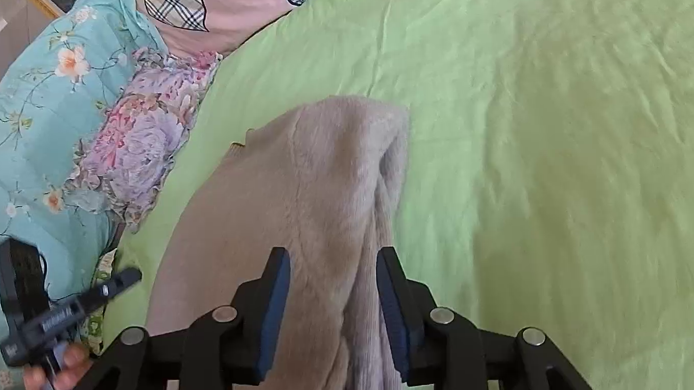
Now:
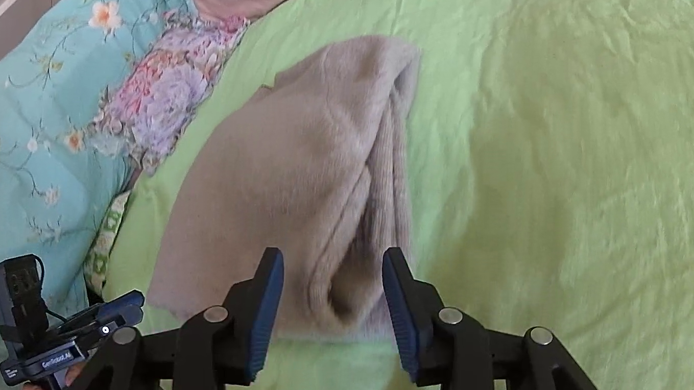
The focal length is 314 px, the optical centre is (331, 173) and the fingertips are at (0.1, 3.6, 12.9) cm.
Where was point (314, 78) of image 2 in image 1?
[284, 157]
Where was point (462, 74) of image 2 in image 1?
[463, 144]
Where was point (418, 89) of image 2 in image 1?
[409, 164]
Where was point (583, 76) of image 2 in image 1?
[618, 163]
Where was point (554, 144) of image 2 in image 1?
[579, 274]
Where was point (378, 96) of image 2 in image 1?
[358, 197]
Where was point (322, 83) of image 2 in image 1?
[292, 168]
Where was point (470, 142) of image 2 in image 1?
[474, 250]
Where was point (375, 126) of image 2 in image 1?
[357, 250]
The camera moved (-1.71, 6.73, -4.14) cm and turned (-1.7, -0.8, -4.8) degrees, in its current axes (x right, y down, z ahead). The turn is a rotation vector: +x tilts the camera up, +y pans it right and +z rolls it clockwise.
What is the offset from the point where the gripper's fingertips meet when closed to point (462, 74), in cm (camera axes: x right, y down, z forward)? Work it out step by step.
Same point in image 1: (463, 144)
Lens distortion: too large to triangulate
Depth ≈ 24.4 cm
Right of the camera ≈ 11.4 cm
Down from the camera ≈ -8.5 cm
From the fingertips = (right, down, depth) - fingertips = (11.4, -8.5, 24.4) - (0.1, 3.6, 12.9) = (11.3, -12.1, 11.5) cm
If I closed now, would that point be between the fingertips? no
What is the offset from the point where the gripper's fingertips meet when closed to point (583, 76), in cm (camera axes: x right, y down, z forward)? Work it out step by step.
Same point in image 1: (618, 163)
Lens distortion: too large to triangulate
Depth ≈ 14.8 cm
Right of the camera ≈ 16.5 cm
Down from the camera ≈ -6.3 cm
From the fingertips = (right, down, depth) - fingertips = (16.5, -6.3, 14.8) - (0.1, 3.6, 12.9) = (16.4, -9.9, 1.9) cm
If I closed now, would that point be between the fingertips? no
